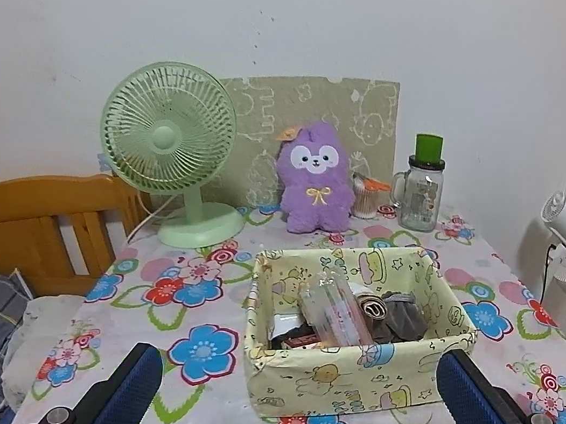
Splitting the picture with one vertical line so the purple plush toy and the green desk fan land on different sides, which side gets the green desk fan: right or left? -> left
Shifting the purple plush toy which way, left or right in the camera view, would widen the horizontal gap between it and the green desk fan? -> right
